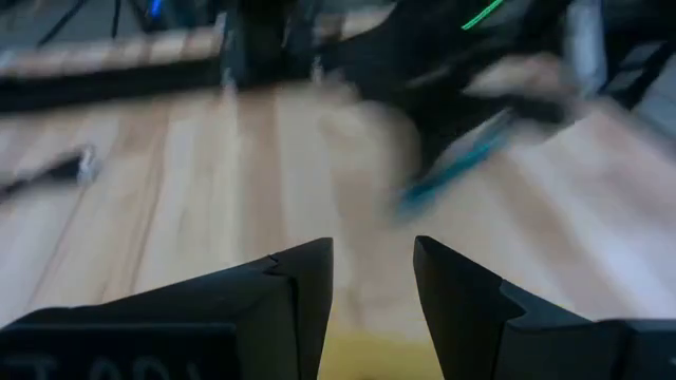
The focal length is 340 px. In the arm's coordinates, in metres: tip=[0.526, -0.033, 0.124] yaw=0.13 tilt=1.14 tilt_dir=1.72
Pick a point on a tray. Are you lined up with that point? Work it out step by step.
Tray: pixel (369, 357)
Spot straight below the gripper: below the picture
Gap right in the picture ≈ 0.000 m
Gap up in the picture ≈ 0.013 m
Picture right, in the arm's axes = (cos(yaw), sin(yaw)) = (cos(0.13), sin(0.13)) = (0.992, 0.130)
Picture up, in the arm's axes = (-sin(yaw), cos(yaw)) = (-0.130, 0.992)
Move = gap right × picture right + gap up × picture up = 0.000 × (0.992, 0.130) + 0.013 × (-0.130, 0.992) = (-0.002, 0.013) m
Goal = tip + move = (0.526, -0.033) + (-0.002, 0.013) = (0.524, -0.020) m
Length of the move = √((-0.002)² + 0.013²) = 0.013 m
Lined up (within 0.02 m)? 0.013 < 0.02, so yes
